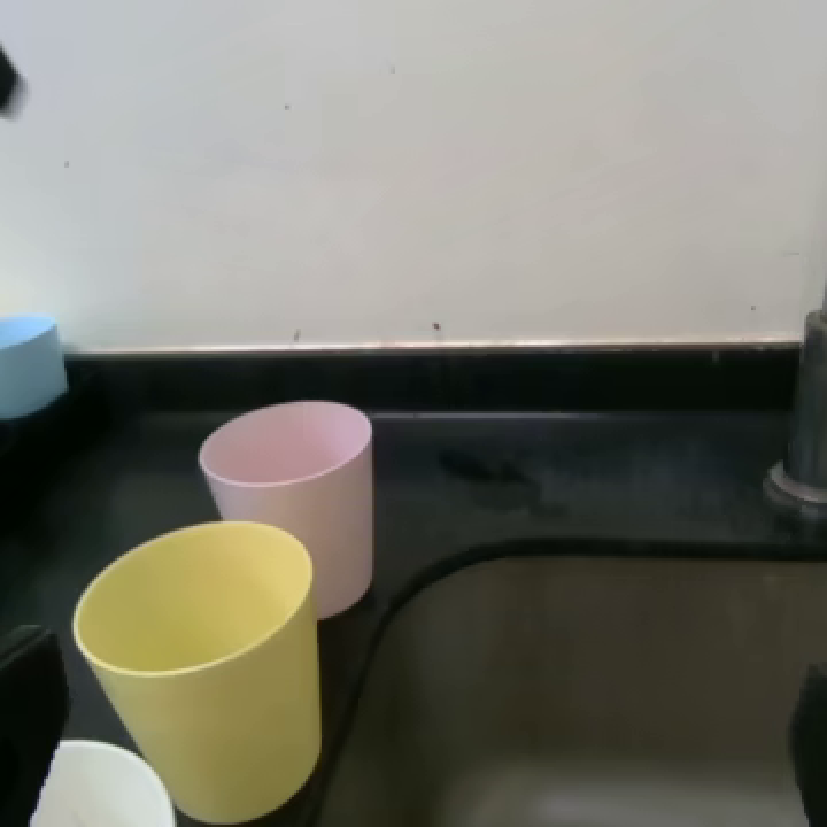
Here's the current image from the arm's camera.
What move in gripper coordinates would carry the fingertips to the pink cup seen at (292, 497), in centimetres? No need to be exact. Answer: 6 cm left, then 9 cm down, then 18 cm forward
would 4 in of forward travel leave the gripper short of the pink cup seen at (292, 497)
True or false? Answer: True
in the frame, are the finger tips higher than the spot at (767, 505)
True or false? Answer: False
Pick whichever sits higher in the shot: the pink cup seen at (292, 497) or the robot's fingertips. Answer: The pink cup seen at (292, 497)
